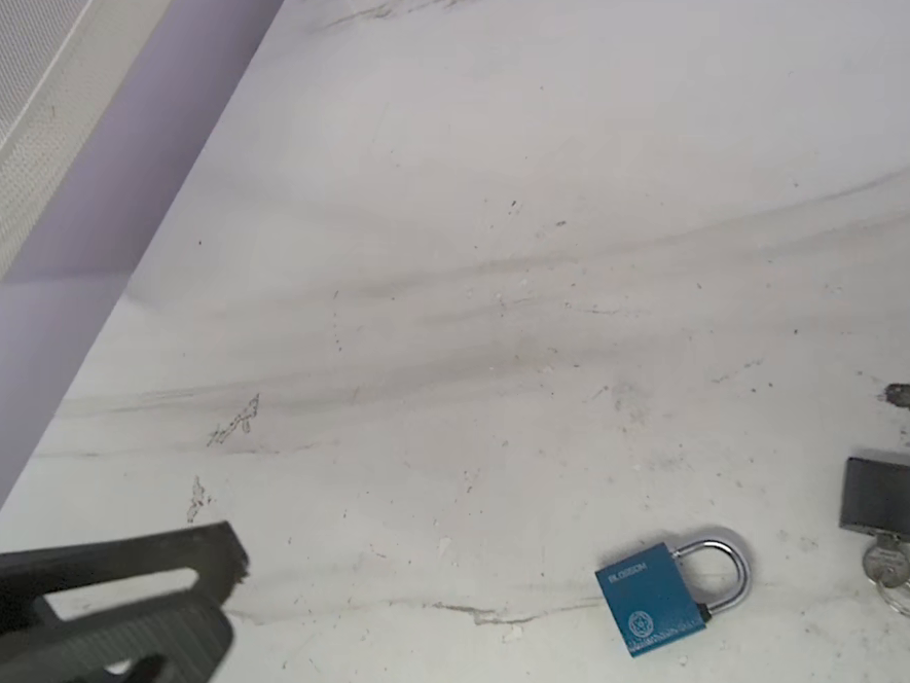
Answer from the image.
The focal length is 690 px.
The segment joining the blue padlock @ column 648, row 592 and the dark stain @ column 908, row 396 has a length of 140 mm.
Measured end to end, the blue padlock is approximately 63 mm.
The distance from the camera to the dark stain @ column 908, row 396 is 306 mm.
